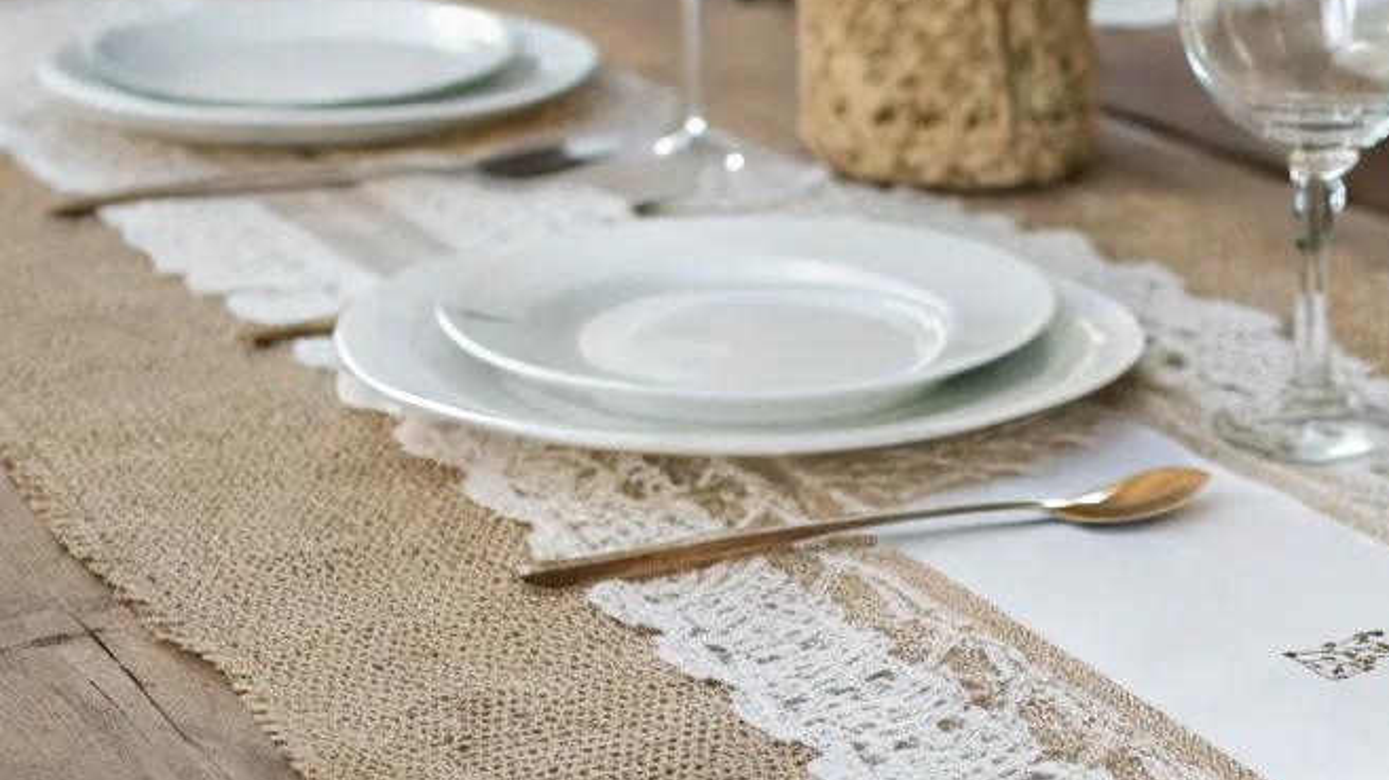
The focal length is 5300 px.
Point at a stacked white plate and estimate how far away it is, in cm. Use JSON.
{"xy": [734, 339], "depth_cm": 175.2}
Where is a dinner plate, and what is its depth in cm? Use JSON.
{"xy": [552, 419], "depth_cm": 166.3}
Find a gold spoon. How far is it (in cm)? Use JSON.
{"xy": [795, 535], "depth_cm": 161.8}
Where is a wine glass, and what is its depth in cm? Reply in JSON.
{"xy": [1326, 32], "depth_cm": 166.6}
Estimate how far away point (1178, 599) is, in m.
1.572
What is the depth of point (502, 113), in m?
2.138
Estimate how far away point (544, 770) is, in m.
1.465
